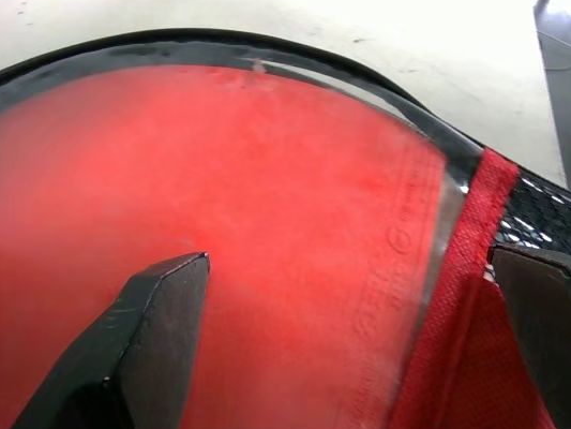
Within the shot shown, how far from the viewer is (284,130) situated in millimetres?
138

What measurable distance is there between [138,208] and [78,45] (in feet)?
0.229

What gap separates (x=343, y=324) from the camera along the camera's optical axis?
4.10 inches

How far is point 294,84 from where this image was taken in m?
0.148

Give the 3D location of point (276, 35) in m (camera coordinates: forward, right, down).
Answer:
(0.188, -0.004, -0.079)

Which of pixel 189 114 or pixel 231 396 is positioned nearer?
pixel 231 396

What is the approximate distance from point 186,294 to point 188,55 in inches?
3.75

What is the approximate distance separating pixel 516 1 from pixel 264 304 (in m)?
0.220

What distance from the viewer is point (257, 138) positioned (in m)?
0.135

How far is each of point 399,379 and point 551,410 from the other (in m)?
0.032

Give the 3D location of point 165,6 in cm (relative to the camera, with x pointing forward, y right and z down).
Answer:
(19.4, -5.4, -9.5)

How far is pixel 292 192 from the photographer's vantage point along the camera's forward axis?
4.93 inches

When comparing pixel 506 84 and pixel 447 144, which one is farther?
pixel 506 84

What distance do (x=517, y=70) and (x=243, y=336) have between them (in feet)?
0.565

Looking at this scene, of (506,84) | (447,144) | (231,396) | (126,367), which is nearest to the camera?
(126,367)

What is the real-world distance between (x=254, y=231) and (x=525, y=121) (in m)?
0.125

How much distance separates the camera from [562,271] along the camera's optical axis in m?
0.074

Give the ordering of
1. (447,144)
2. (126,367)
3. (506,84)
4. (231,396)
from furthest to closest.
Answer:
(506,84), (447,144), (231,396), (126,367)

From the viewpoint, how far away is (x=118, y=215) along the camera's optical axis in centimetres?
11.4

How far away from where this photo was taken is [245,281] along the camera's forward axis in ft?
0.362

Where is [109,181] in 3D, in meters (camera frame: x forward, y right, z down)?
(0.119, -0.048, -0.009)

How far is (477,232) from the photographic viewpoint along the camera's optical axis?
11.3 cm

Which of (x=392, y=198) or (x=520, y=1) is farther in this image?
(x=520, y=1)
